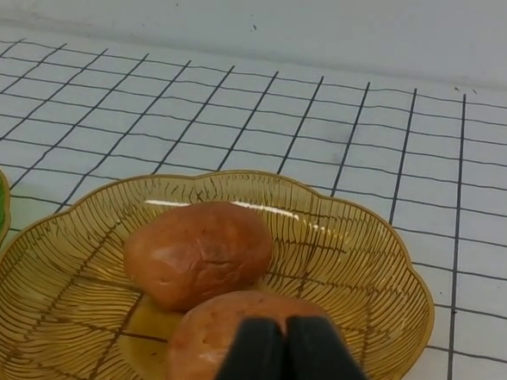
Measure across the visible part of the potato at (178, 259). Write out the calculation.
Real size ≈ 9.0 cm
Endpoints: (130, 277), (267, 227)
Size in pixels = √((267 - 130)² + (277 - 227)²) = 146 px
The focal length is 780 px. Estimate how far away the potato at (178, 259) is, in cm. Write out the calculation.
Distance from the camera = focal length × real size / size in pixels = 780 × 9.0 / 146 = 48.1 cm
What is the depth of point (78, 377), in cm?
43.7
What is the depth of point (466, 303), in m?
0.51
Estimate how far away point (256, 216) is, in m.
0.51
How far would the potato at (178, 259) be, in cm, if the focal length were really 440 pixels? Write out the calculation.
Distance from the camera = focal length × real size / size in pixels = 440 × 9.0 / 146 = 27.1 cm
